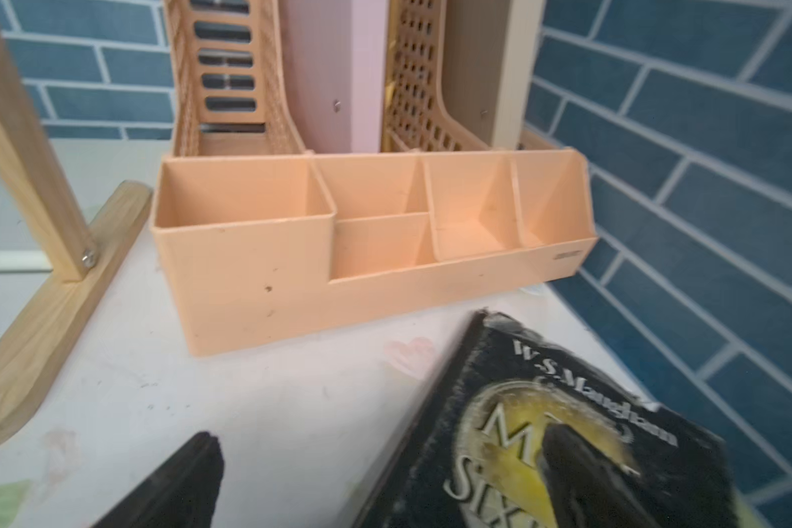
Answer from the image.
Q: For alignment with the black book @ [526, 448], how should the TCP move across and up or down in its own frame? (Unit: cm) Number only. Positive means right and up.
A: (7.5, -7.0)
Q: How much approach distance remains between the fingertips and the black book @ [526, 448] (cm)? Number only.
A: 4.7
